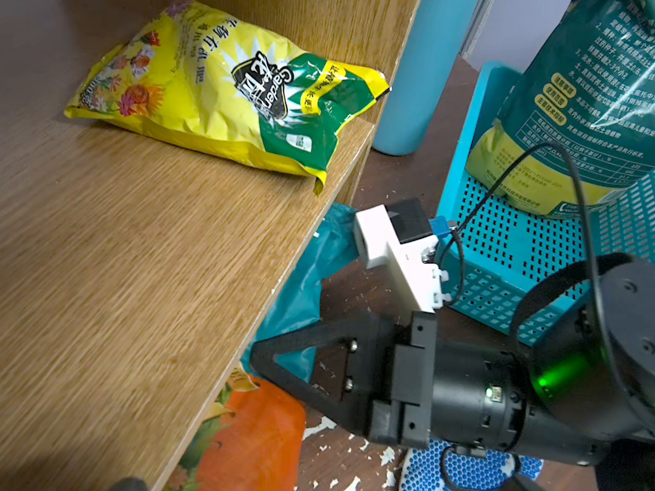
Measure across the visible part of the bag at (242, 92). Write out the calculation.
Physical span ≈ 13.6 cm
Opposite edges: (109, 52), (345, 124)
Span in the image = √((345 - 109)² + (124 - 52)²) = 247 px
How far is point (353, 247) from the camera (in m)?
0.254
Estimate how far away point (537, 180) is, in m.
0.445
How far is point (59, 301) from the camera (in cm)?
14.6
